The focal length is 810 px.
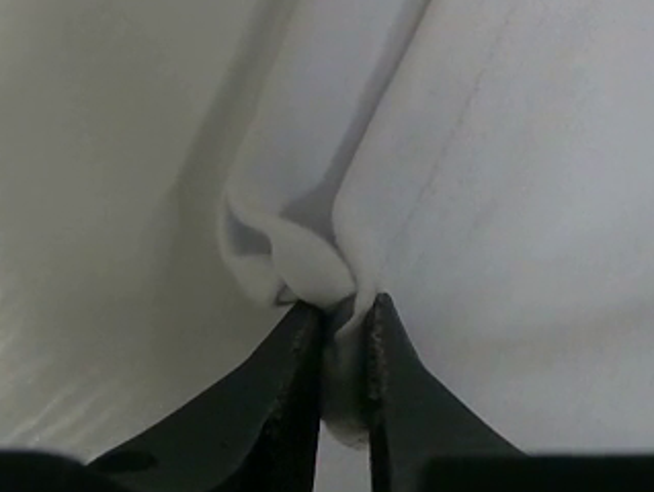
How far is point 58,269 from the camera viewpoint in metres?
0.145

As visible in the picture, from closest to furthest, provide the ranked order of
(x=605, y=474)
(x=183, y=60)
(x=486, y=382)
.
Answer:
(x=605, y=474), (x=183, y=60), (x=486, y=382)

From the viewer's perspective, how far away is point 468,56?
0.150m

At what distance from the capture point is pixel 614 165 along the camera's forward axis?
0.533 feet

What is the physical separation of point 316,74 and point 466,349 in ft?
0.206

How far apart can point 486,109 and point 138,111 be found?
6.5 centimetres

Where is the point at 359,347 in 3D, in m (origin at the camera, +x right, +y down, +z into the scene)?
(0.006, 0.019, 0.150)

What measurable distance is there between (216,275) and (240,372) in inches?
1.88

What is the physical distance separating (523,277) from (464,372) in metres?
0.023

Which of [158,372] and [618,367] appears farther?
[618,367]

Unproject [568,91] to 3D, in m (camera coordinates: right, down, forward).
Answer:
(0.048, -0.031, 0.156)

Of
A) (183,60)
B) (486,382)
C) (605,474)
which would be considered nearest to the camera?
(605,474)

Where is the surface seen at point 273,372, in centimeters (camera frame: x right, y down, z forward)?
(-0.7, 1.6, 10.5)

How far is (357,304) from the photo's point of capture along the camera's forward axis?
15.3 centimetres

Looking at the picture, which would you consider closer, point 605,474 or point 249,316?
point 605,474

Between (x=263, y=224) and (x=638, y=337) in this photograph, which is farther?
(x=638, y=337)

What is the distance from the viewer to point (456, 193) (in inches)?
6.11

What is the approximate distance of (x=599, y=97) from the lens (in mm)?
158

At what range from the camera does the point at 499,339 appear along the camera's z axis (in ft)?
0.541

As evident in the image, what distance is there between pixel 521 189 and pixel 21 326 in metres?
0.097

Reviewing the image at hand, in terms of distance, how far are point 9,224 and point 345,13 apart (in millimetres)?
69

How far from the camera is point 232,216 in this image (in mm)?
148

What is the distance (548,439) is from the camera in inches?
6.86
